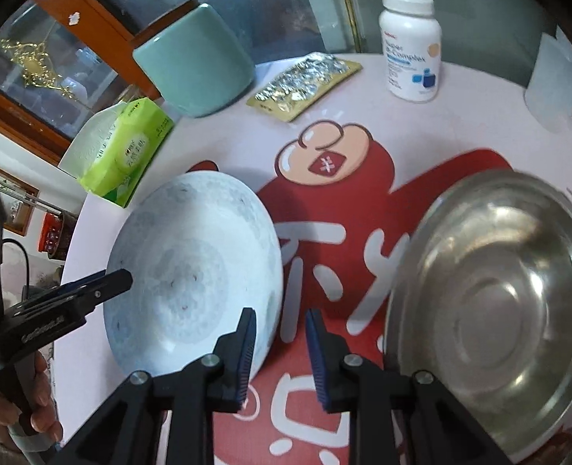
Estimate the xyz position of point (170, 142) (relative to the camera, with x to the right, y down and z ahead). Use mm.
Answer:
(-144, -116, 261)

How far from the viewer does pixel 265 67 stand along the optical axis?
0.828ft

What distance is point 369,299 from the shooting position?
0.438 ft

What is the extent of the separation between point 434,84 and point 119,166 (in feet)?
1.091

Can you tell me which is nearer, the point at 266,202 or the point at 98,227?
the point at 266,202

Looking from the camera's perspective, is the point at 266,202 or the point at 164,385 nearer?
the point at 164,385

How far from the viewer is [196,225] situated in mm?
183

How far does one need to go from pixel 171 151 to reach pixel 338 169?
0.200m

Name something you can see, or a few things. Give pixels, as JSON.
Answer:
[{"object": "steel bowl", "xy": [491, 312]}]

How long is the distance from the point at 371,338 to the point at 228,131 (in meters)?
0.224

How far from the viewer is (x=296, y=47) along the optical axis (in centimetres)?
26.2

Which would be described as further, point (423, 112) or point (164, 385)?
point (423, 112)

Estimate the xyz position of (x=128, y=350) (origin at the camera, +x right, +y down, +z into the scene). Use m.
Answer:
(-0.133, 0.096, 0.150)

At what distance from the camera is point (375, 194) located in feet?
0.508

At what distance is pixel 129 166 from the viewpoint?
9.24 inches

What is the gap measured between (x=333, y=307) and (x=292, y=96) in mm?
194

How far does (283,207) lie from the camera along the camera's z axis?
174 millimetres

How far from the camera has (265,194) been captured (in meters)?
0.183
